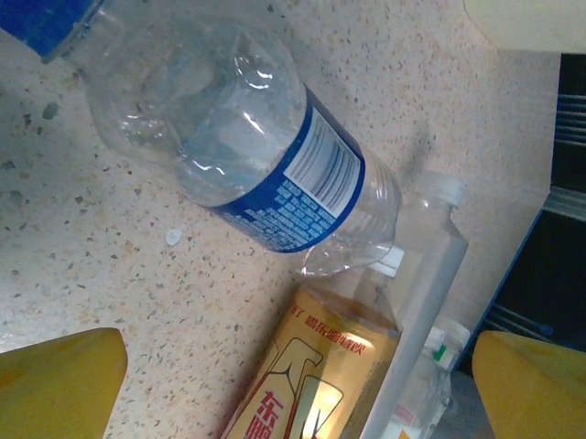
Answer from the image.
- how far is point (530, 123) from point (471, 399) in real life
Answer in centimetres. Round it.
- ~39 cm
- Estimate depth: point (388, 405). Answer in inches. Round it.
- ~10 in
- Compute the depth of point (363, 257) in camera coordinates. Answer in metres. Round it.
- ~0.16 m
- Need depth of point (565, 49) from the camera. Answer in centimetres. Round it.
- ~26 cm
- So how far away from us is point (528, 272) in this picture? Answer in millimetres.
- ~709 mm
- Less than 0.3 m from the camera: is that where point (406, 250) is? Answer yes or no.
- yes
